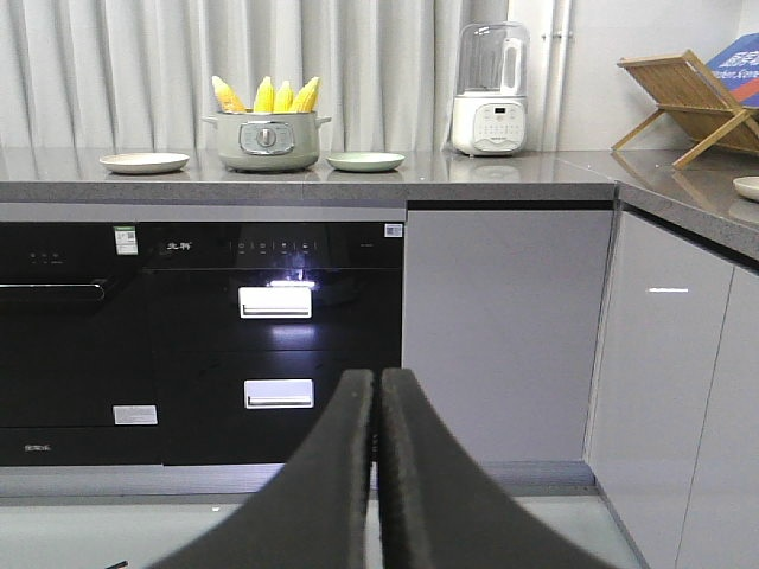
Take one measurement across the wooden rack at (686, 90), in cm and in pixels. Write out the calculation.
Real size: about 25.7 cm
Opposite edges: (686, 51), (686, 165)
Apparent size = 165 - 51 = 114 px
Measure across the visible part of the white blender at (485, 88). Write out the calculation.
Real size: about 21.4 cm
Opposite edges: (456, 88), (526, 89)
Apparent size = sqrt((526 - 456)^2 + (89 - 88)^2) = 70 px
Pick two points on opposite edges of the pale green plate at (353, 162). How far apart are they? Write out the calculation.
Real size: about 17.7 cm
Opposite edges: (327, 162), (402, 162)
Apparent size = 402 - 327 = 75 px
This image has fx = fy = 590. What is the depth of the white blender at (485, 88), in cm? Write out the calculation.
Distance from the camera = focal length * real size / apparent size = 590 * 21.4 / 70 = 180.4 cm
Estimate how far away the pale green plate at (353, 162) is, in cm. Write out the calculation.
Distance from the camera = focal length * real size / apparent size = 590 * 17.7 / 75 = 139.2 cm
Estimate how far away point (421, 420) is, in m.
0.095
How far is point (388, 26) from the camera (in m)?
1.754
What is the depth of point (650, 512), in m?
1.151
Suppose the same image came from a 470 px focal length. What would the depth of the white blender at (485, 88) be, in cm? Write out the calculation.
Distance from the camera = focal length * real size / apparent size = 470 * 21.4 / 70 = 143.7 cm
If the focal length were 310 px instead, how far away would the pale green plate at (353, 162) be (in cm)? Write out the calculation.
Distance from the camera = focal length * real size / apparent size = 310 * 17.7 / 75 = 73.2 cm
